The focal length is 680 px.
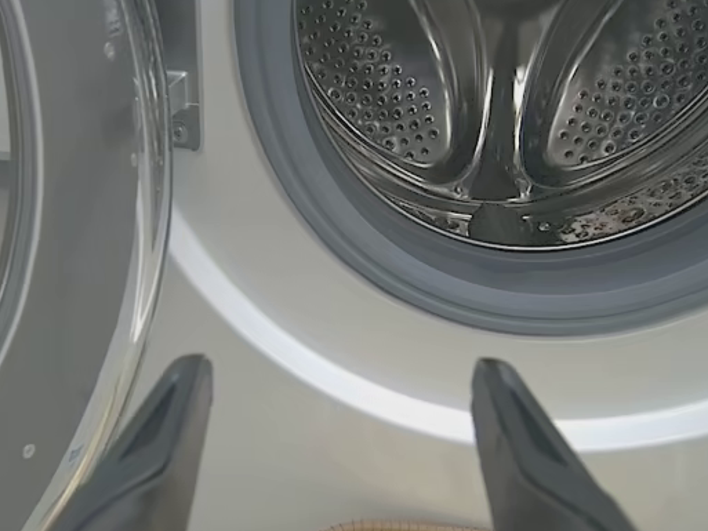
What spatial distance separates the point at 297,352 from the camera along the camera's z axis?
0.423 m

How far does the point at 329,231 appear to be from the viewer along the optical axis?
37.8cm

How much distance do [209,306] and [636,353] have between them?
0.827 feet

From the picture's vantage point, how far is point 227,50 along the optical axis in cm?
33.1

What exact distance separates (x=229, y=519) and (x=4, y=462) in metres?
0.271

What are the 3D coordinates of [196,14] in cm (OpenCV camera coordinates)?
(-7.4, -11.9, 32.1)

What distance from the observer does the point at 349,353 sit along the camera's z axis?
1.402 feet

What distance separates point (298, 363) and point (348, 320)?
1.63 inches

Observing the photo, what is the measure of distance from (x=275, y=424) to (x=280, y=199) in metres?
0.155

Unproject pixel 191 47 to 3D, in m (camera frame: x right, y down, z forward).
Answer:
(-0.079, -0.106, 0.329)

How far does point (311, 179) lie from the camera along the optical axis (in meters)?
0.362

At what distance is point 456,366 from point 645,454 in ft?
0.410

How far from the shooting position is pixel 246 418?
44.3 cm

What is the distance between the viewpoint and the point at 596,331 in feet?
1.299

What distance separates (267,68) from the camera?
1.085 ft

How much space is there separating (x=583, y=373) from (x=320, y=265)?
17.1 centimetres

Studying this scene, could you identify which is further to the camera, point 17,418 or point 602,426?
point 602,426

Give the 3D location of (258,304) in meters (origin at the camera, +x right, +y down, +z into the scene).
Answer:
(-0.058, 0.024, 0.415)

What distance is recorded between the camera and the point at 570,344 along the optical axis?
40.5cm
